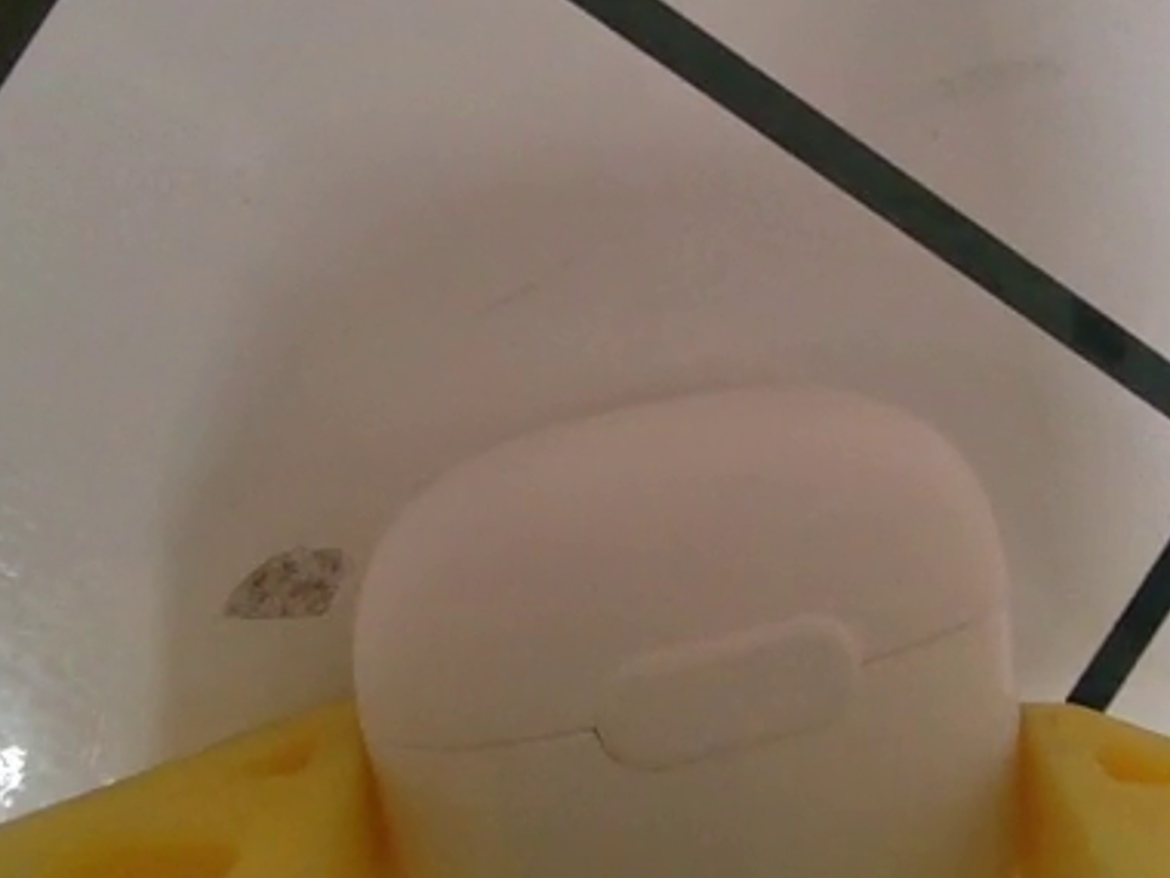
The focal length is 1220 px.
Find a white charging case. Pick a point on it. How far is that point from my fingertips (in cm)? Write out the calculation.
Where the fingertips would meet: pixel (708, 764), depth: about 9.4 cm
White charging case: pixel (681, 685), depth: about 7.5 cm
Forward = object depth - fingertip depth = 7.5 - 9.4 = -1.9 cm
Right of the fingertips: about -0.2 cm
Down from the fingertips: about -1.2 cm
Straight-line distance = sqrt(forward^2 + right^2 + down^2) = sqrt((-1.9)^2 + (-0.2)^2 + (-1.2)^2) = 2.3 cm
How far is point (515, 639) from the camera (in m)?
0.074
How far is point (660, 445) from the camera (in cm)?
7.9
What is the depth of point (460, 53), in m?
0.090
